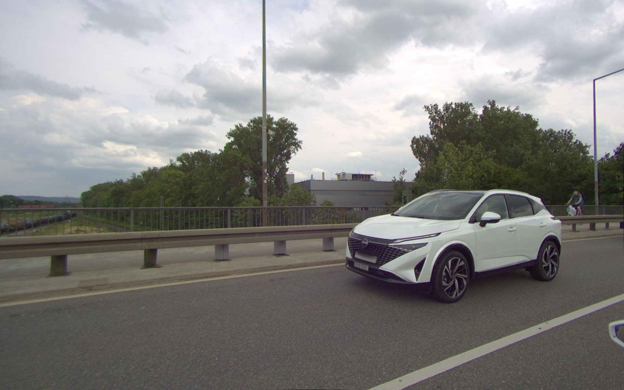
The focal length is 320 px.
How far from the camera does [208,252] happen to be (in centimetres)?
713

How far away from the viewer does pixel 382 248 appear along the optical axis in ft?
17.0

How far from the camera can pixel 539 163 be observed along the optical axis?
160 feet

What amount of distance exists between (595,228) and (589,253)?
699 cm

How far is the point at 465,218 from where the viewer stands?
4914mm

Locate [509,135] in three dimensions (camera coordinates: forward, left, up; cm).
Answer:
(7399, -4499, 1375)

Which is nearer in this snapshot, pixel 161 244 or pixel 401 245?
pixel 401 245

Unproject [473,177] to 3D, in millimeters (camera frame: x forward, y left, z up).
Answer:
(49072, -24411, 2901)

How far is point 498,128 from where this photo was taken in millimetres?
70682

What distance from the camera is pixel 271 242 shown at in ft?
28.2

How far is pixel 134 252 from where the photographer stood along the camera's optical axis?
704cm

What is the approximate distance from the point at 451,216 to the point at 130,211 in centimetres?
751

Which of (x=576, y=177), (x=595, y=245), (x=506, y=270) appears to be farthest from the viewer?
(x=576, y=177)

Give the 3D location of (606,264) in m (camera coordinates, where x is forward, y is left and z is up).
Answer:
(6.99, -6.38, -1.40)

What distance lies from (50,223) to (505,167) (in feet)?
198

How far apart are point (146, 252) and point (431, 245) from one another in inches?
229

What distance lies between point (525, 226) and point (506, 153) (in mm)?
67735

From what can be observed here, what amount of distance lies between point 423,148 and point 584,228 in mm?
68807

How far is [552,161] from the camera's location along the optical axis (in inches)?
1881

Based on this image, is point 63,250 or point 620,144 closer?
point 63,250

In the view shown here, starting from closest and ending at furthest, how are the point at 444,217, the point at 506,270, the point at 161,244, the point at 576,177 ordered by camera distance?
the point at 444,217 < the point at 161,244 < the point at 506,270 < the point at 576,177

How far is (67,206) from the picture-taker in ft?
24.4

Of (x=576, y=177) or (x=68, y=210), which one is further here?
(x=576, y=177)
